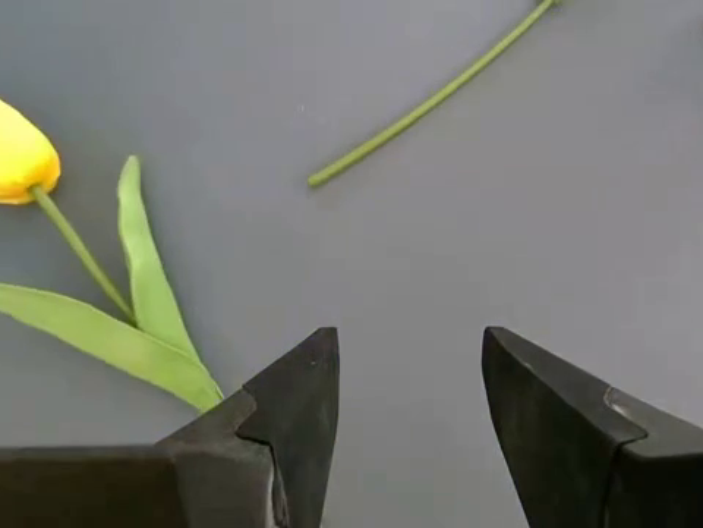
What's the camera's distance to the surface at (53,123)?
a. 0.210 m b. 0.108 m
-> a.
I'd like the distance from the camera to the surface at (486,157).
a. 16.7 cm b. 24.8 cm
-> b.
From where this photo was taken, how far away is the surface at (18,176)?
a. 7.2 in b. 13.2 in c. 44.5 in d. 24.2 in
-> a.
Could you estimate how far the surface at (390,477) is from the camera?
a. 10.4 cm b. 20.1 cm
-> b.
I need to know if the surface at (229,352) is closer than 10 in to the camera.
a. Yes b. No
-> a.
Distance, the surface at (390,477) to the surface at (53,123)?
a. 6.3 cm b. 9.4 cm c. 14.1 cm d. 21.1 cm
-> d.
